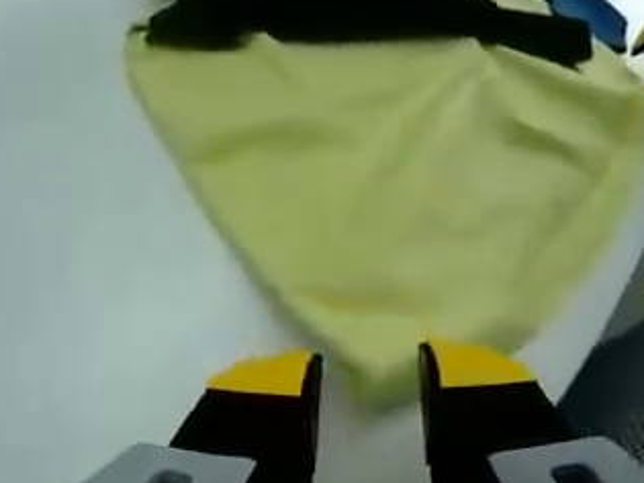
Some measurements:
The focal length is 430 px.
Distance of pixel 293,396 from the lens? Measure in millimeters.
The depth is 95 millimeters.
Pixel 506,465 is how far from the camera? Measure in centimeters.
Roughly 6.2 centimeters.
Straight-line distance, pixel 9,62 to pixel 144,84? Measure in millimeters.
My estimate is 96 millimeters.
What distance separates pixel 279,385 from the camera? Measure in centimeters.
9.8 centimeters from the camera.
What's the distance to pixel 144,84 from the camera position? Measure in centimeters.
Depth: 18.9 centimeters.
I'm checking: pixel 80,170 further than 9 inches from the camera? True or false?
false
